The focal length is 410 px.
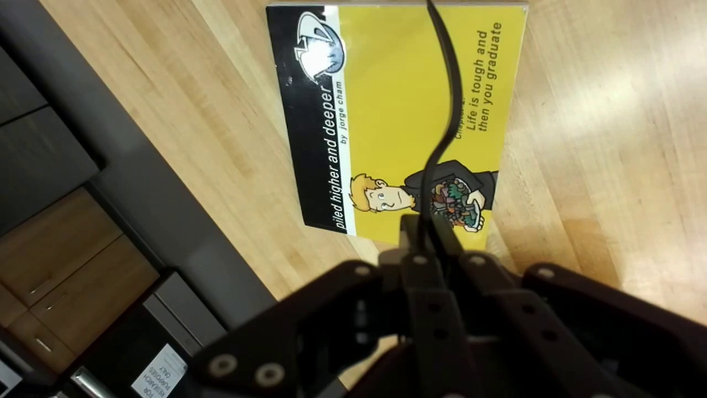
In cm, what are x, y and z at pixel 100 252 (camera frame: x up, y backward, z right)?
(-29.2, -222.2, -139.4)

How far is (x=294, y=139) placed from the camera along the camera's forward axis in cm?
38.5

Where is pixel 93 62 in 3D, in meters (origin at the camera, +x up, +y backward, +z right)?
(0.148, -0.440, -0.284)

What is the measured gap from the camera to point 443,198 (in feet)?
1.21

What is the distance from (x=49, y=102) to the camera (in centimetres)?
206.0

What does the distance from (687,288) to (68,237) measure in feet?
8.17

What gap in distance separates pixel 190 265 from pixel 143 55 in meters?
2.29

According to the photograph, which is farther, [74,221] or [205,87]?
[74,221]

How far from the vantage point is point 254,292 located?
2399 millimetres

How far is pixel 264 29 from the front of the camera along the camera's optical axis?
13.54 inches

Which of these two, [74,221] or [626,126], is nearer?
[626,126]

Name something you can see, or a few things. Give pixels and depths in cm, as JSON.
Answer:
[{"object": "yellow book", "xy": [398, 110], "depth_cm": 32.9}, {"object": "dark fork", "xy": [453, 94], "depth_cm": 30.6}]

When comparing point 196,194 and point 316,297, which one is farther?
point 196,194

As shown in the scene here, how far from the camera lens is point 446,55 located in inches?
11.49

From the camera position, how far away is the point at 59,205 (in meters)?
2.09

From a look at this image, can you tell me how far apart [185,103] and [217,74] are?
61 mm

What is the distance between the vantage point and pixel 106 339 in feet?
6.89

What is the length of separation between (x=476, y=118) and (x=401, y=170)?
3.21 inches
